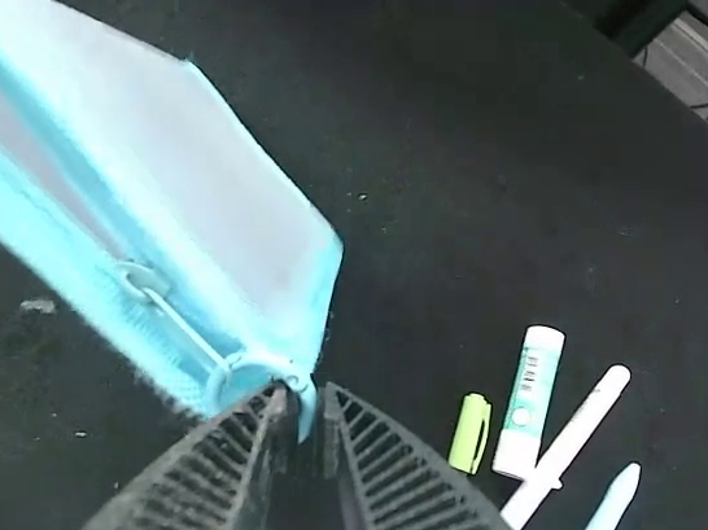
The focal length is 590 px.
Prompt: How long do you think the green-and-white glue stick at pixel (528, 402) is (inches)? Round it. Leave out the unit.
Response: 3

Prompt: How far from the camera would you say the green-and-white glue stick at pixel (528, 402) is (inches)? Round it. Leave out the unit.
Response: 12

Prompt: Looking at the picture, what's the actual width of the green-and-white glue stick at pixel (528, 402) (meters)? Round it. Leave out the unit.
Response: 0.02

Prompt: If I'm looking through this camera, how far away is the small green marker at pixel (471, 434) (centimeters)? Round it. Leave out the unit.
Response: 31

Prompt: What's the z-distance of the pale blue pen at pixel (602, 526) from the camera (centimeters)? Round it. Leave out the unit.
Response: 31

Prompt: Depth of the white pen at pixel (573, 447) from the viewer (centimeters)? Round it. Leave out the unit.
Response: 31

